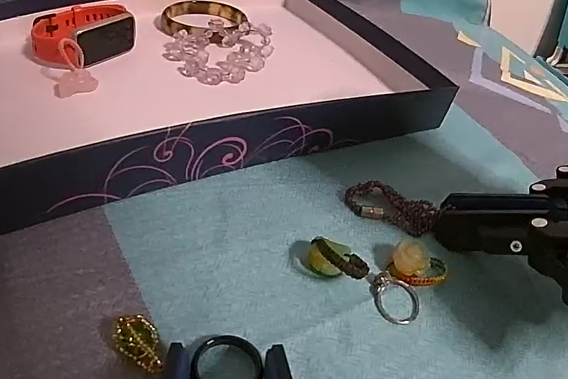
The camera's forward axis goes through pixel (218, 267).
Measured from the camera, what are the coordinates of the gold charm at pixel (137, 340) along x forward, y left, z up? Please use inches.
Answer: 5.0, 1.0, -1.1
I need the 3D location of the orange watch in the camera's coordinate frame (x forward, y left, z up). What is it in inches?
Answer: 8.4, 2.7, 4.9
